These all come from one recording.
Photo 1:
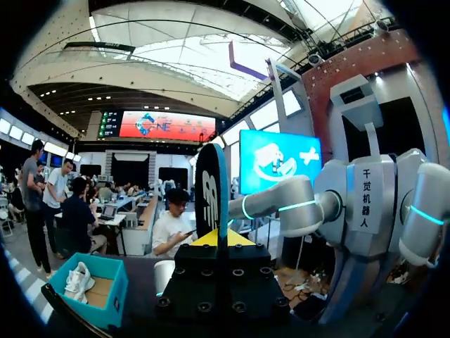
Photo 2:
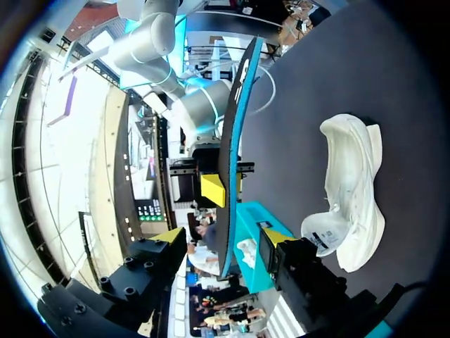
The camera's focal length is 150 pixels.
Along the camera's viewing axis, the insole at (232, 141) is 0.1 m out.
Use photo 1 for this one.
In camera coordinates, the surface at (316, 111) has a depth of 2.0 m.
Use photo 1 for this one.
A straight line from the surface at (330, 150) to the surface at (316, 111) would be 0.7 m long.
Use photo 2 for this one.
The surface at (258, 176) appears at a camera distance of 0.8 m.
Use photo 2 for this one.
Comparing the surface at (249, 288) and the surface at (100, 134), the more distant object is the surface at (100, 134).
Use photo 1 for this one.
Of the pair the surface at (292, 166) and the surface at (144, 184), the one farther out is the surface at (144, 184).
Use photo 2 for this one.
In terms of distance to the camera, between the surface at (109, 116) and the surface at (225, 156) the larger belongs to the surface at (109, 116).
